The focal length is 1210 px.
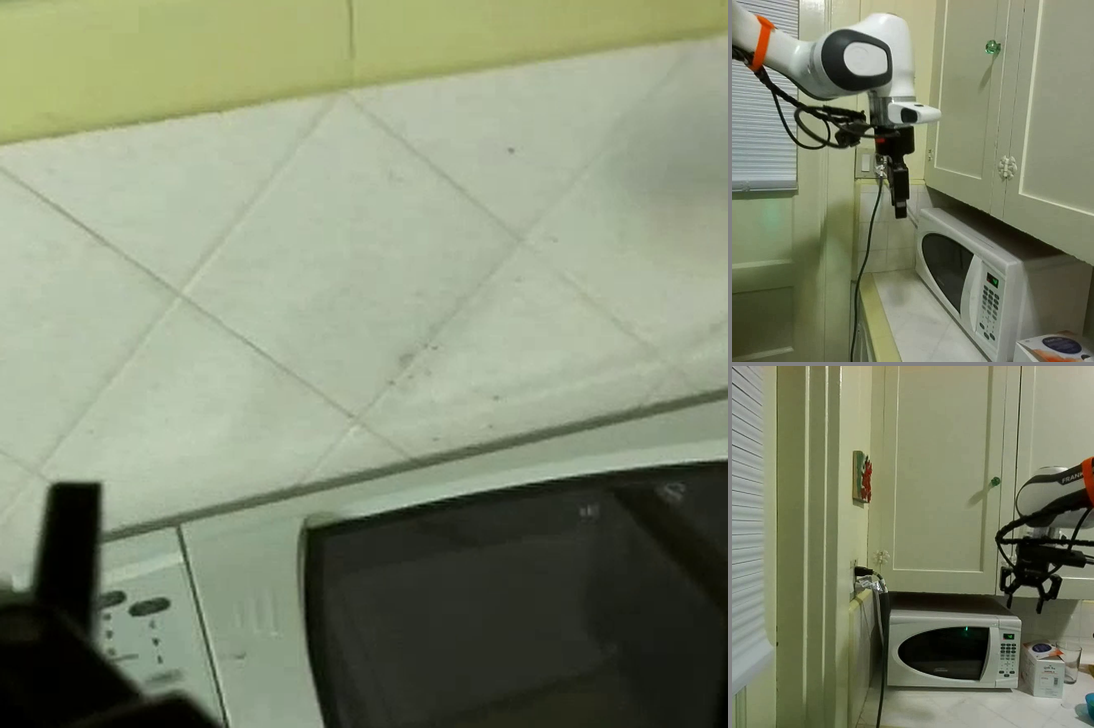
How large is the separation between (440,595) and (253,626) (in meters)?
0.090

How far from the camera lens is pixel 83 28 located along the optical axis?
46.3cm

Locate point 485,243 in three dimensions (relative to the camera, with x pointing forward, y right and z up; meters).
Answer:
(0.558, 0.051, 0.053)

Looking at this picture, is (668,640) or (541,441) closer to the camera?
(668,640)

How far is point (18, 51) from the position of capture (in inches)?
18.07

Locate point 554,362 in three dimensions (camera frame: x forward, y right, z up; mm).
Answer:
(594, 85, 0)

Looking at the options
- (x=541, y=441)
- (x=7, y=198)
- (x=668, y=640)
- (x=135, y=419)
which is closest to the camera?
(x=668, y=640)

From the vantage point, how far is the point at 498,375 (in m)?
0.589

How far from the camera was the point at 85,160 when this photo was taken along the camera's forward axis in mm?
487

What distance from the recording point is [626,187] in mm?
565

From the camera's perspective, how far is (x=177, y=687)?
45.1 centimetres

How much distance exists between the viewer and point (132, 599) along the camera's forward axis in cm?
49.9

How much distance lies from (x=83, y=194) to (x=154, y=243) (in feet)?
0.124

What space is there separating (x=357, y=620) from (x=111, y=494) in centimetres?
13.1

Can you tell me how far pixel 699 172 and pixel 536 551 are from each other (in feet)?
0.592

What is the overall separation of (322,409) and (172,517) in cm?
8.8

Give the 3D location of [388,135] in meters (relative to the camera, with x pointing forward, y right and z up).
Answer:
(0.522, 0.008, 0.095)

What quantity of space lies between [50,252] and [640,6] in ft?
0.848

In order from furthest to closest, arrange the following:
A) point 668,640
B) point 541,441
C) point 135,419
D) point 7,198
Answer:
point 541,441 → point 135,419 → point 7,198 → point 668,640

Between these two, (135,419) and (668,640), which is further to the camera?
(135,419)

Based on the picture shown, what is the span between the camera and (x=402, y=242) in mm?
546

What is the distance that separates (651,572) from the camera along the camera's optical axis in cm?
15.6
